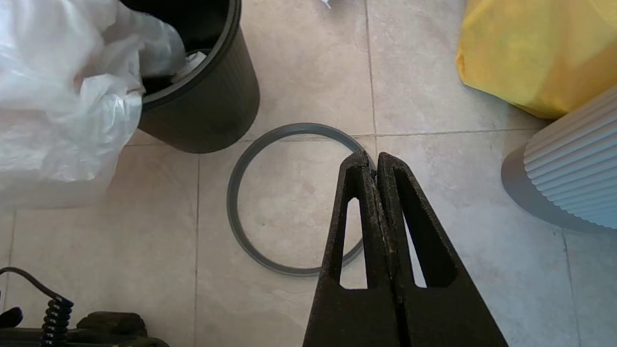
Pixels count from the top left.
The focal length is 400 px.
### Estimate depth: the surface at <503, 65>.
56.8 centimeters

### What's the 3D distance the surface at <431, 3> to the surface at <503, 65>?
20.1 centimeters

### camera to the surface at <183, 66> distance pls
54.4 centimeters

